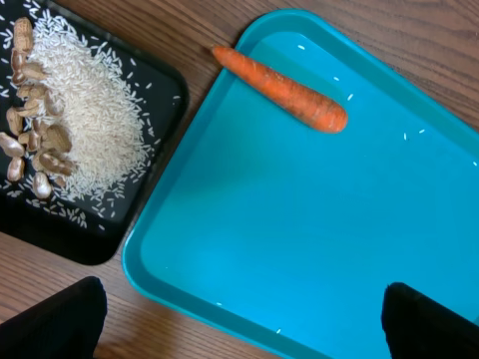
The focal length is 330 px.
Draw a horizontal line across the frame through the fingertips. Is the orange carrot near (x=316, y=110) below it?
no
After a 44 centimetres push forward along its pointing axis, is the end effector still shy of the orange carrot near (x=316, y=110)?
no
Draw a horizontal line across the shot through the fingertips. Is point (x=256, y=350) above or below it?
below
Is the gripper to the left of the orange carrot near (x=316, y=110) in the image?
yes
